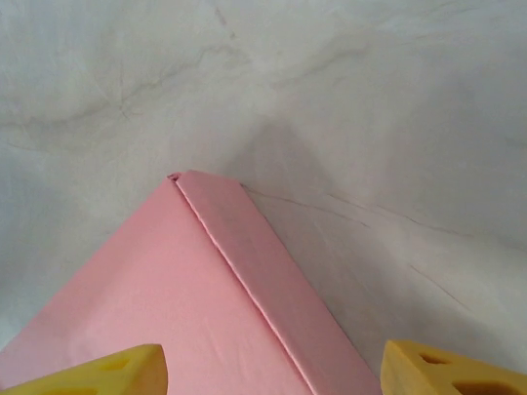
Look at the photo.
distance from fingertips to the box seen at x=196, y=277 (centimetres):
5
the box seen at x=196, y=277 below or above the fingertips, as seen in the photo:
above
